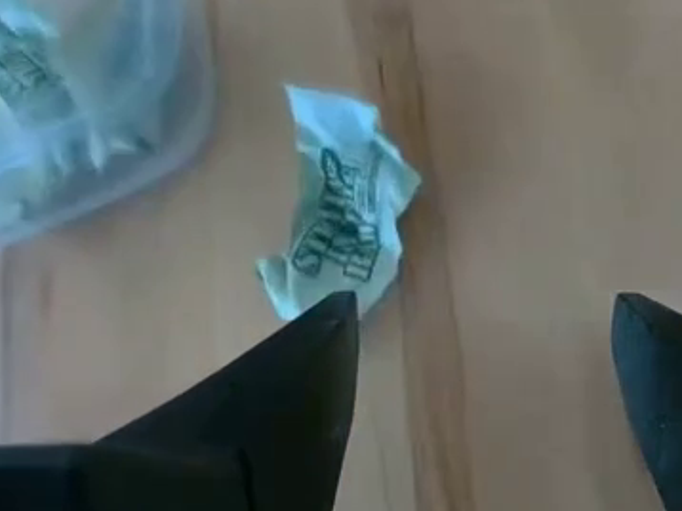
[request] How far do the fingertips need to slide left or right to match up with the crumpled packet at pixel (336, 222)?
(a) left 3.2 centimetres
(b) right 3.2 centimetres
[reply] a
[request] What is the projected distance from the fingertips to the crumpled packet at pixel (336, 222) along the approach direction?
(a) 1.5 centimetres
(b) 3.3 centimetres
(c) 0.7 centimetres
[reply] b
